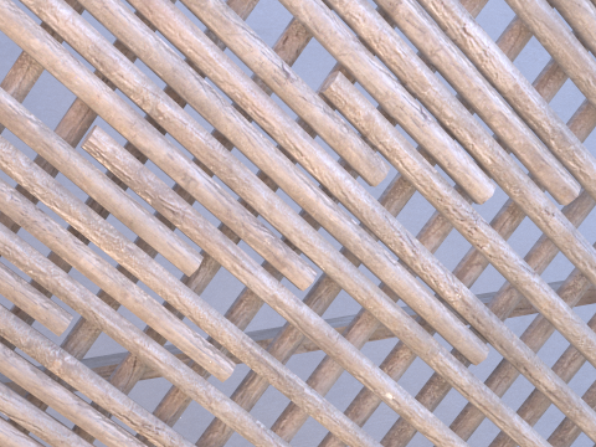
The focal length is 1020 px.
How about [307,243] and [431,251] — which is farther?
[431,251]

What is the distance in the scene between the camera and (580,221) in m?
1.58

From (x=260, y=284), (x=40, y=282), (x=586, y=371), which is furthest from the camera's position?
(x=586, y=371)

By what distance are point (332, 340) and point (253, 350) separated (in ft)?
0.36

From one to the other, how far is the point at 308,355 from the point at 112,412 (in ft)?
4.91

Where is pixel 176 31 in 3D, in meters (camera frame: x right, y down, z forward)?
(-0.14, -0.21, 1.30)

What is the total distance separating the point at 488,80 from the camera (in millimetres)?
1462

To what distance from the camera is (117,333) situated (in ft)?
4.27

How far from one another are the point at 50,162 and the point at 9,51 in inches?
53.7

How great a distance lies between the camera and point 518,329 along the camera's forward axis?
2.91 meters

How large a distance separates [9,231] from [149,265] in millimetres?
173

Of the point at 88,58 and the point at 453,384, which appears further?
the point at 453,384

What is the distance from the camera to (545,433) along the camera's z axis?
2.97 meters

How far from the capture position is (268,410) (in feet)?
9.08

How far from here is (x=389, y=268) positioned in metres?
1.42

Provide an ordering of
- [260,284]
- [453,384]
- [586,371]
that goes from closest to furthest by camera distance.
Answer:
[260,284], [453,384], [586,371]

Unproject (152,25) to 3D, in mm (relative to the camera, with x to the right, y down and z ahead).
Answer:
(-172, -216, 1312)

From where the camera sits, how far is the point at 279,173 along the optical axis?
1.36m

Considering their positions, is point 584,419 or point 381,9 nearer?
point 381,9

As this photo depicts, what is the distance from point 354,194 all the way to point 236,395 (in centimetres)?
31

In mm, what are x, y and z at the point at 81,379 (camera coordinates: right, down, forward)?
(-272, 188, 1286)

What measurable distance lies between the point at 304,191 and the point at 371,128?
0.37ft

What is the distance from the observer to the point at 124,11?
1280 millimetres
